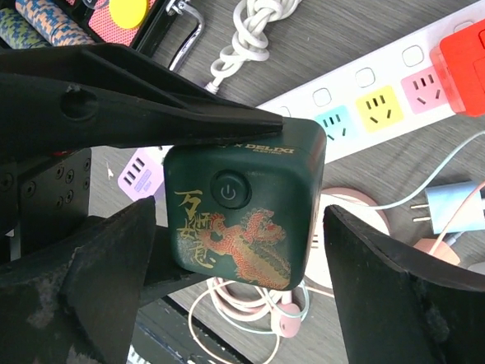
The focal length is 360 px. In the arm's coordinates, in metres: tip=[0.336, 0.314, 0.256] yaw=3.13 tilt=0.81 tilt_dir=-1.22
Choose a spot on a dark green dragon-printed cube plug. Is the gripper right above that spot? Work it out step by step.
Dark green dragon-printed cube plug: at (244, 186)
Where the gripper would land: (238, 207)
Offset right in the image ≈ 0.012 m
Offset up in the image ≈ 0.014 m
Image right, in the arm's axes = (cos(yaw), sin(yaw)) = (cos(3.13), sin(3.13)) = (-1.000, 0.012)
Image up, in the arm's axes = (-sin(yaw), cos(yaw)) = (-0.012, -1.000)
Move = offset right × image right + offset up × image up = 0.012 × (-1.000, 0.012) + 0.014 × (-0.012, -1.000) = (-0.012, -0.014) m
Target = tip + move = (0.336, 0.314) + (-0.012, -0.014) = (0.324, 0.300) m
Length of the move = √((-0.012)² + (-0.014)²) = 0.018 m
Lined up (within 0.02 m)? 0.018 < 0.02, so yes
